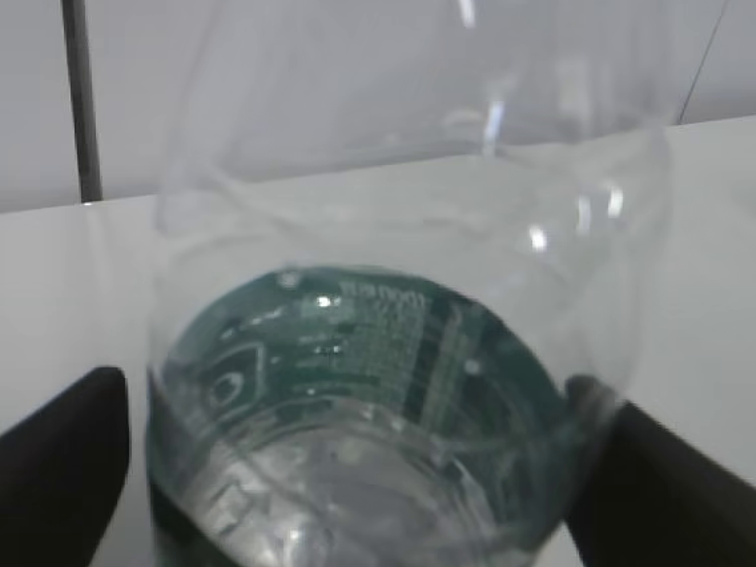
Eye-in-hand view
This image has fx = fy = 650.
Find: distance between gripper tips and the bottle. Measure in inches. Roughly is fine.
About 9 inches
